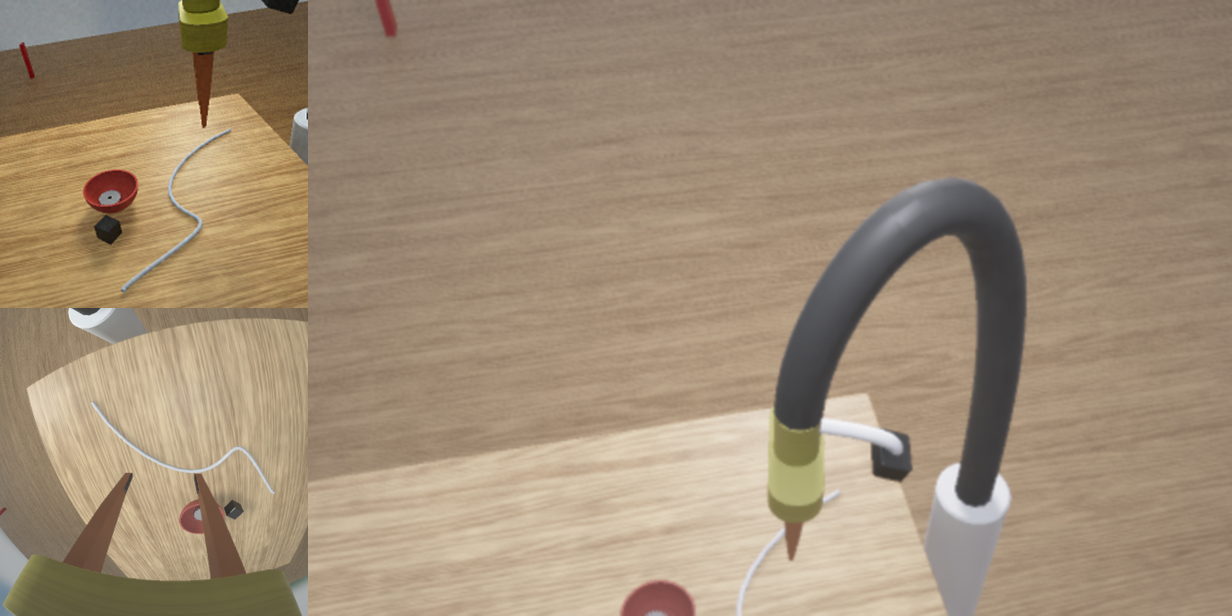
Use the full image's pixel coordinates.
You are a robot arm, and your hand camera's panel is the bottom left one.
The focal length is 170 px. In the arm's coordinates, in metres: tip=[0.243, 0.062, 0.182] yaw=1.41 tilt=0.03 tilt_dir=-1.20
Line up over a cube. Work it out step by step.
Cube: at (233, 510)
Going straight down, the gripper lands at: (168, 438)
Error right in the picture ≈ 0.122 m
Error up in the picture ≈ -0.130 m
Picture right, in the arm's axes = (cos(yaw), sin(yaw)) = (cos(1.41), sin(1.41)) = (0.160, 0.987)
Picture up, in the arm's axes = (-sin(yaw), cos(yaw)) = (-0.987, 0.160)
Move = error right × picture right + error up × picture up = 0.122 × (0.160, 0.987) + (-0.130) × (-0.987, 0.160) = (0.148, 0.100) m
New position = tip + move = (0.243, 0.062) + (0.148, 0.100) = (0.391, 0.162) m
Length of the move = √(0.148² + 0.100²) = 0.179 m
Lined up already (within 0.02 m)? 0.179 ≥ 0.02, so no
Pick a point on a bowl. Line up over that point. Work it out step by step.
Bowl: at (191, 519)
Going straight down, the gripper lands at: (168, 438)
Error right in the picture ≈ 0.044 m
Error up in the picture ≈ -0.168 m
Picture right, in the arm's axes = (cos(yaw), sin(yaw)) = (cos(1.41), sin(1.41)) = (0.160, 0.987)
Picture up, in the arm's axes = (-sin(yaw), cos(yaw)) = (-0.987, 0.160)
Move = error right × picture right + error up × picture up = 0.044 × (0.160, 0.987) + (-0.168) × (-0.987, 0.160) = (0.173, 0.017) m
New position = tip + move = (0.243, 0.062) + (0.173, 0.017) = (0.416, 0.079) m
Length of the move = √(0.173² + 0.017²) = 0.174 m
Lined up already (within 0.02 m)? 0.174 ≥ 0.02, so no
